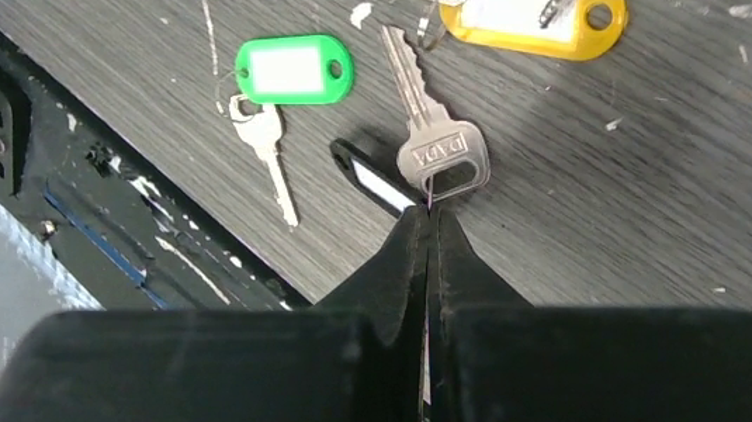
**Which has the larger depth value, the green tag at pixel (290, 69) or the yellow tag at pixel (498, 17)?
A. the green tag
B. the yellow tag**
A

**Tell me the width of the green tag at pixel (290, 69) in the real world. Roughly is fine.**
2 centimetres.

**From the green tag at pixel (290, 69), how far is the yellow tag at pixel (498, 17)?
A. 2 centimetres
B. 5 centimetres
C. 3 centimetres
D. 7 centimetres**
D

